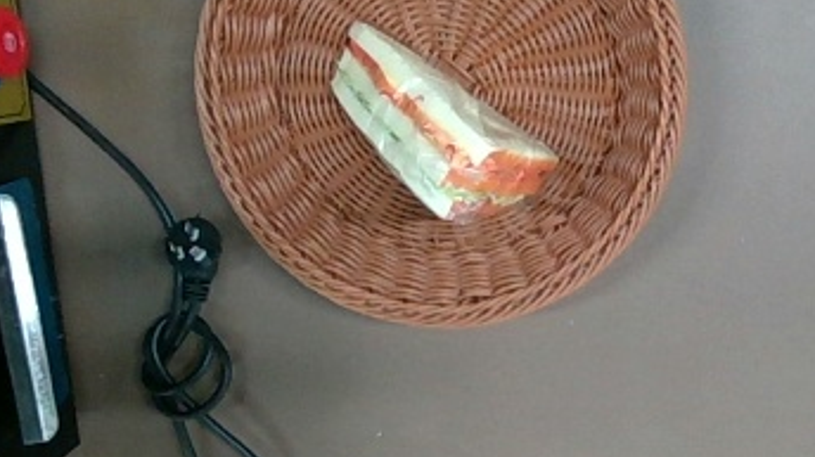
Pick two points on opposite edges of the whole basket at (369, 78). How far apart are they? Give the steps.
True size ≈ 28.9 cm
Endpoints: (197, 78), (685, 78)
Size in pixels = 685 - 197 = 488 px
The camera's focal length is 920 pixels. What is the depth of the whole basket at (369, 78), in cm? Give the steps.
Distance = focal length × true size / size in pixels = 920 × 28.9 / 488 = 54.5 cm
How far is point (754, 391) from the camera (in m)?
0.65
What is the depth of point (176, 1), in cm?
59.2
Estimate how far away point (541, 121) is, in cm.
58.8
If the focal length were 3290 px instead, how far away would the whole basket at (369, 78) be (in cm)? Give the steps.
Distance = focal length × true size / size in pixels = 3290 × 28.9 / 488 = 194.8 cm
